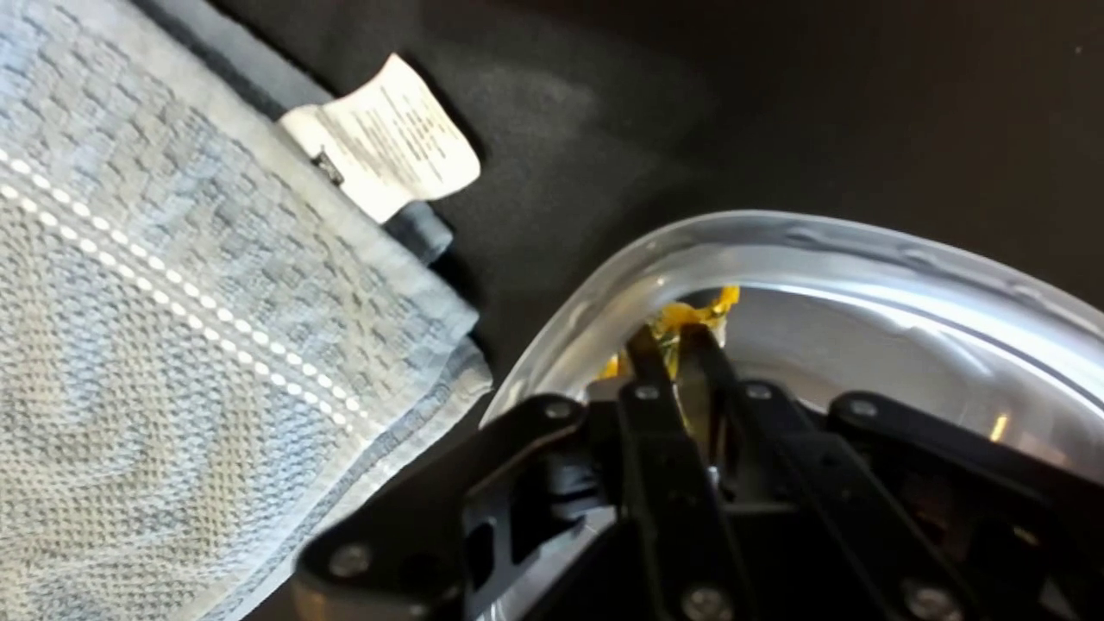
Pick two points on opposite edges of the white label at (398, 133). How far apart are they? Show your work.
True size ≈ 3.0 cm
Endpoints: (343, 175), (439, 103)
Apparent size = √((439 - 343)² + (175 - 103)²) = 120 px
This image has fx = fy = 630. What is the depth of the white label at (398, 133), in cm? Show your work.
Distance = focal length · true size / apparent size = 630 · 3.0 / 120 = 15.8 cm
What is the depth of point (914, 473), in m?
0.11
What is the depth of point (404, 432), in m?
0.20
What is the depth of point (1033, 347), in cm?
15.9
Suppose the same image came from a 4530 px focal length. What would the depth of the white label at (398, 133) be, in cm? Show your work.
Distance = focal length · true size / apparent size = 4530 · 3.0 / 120 = 113.2 cm
